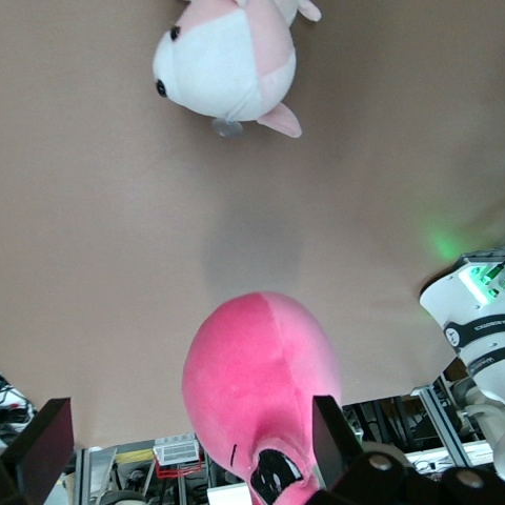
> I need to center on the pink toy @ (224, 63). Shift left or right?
right
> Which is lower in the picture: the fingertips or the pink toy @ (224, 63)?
the fingertips
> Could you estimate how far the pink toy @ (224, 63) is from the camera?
11.9 inches
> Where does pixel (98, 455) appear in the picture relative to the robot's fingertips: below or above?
below
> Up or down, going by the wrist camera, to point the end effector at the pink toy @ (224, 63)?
up
